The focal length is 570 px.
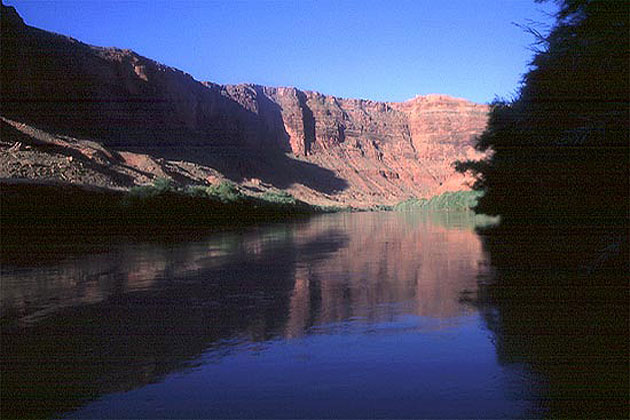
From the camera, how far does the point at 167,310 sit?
23.8 ft

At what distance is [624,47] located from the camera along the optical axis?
7.99 m

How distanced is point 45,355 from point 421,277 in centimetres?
649

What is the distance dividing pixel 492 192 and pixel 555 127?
1441 cm

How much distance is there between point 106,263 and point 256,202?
113 feet

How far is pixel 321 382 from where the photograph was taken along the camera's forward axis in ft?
14.3

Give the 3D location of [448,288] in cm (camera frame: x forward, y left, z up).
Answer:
(874, -204, -120)

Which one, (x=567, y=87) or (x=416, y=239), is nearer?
(x=567, y=87)

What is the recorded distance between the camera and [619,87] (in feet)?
28.5

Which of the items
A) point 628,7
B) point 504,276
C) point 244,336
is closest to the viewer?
point 244,336

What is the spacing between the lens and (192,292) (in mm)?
8672

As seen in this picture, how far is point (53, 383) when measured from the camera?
175 inches

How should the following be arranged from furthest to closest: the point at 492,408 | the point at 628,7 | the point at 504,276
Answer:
the point at 504,276, the point at 628,7, the point at 492,408

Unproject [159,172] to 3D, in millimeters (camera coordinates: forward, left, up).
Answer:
(53562, 14590, 3519)

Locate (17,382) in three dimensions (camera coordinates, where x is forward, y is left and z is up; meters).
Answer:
(4.45, 2.32, -1.35)

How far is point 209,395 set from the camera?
407 cm

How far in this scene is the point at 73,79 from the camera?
66.7 metres

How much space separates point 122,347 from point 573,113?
794cm

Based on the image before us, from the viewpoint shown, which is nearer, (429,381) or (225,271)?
(429,381)

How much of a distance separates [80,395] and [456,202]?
7316cm

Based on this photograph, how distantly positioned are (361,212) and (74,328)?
231 feet

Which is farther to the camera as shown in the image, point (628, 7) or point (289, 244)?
point (289, 244)

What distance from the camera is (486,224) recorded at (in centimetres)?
3072
